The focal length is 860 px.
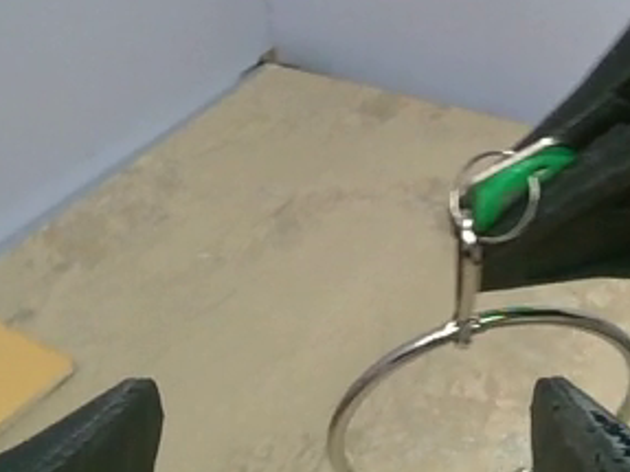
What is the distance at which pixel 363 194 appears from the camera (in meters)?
0.700

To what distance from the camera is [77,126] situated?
2.487ft

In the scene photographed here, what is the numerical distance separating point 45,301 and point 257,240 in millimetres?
159

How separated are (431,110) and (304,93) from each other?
13.0 centimetres

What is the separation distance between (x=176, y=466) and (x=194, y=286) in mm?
161

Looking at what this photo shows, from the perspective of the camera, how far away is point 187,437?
0.515m

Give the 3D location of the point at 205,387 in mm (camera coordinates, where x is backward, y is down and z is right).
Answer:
(-545, 96, -68)

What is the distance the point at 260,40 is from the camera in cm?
93.4

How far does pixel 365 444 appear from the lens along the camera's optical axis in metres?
0.496

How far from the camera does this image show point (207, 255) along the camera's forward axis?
653 mm

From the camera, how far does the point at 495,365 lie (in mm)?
536

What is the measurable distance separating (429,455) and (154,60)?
1.595ft

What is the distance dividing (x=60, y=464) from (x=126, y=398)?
0.095 feet

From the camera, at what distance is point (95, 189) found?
74.2cm

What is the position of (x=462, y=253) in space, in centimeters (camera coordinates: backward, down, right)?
(-16.7, 0.3, 2.9)

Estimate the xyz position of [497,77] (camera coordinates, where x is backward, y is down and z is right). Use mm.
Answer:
(-809, -151, 175)

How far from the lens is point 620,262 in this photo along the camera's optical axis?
16.9 centimetres

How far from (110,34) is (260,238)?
241 millimetres
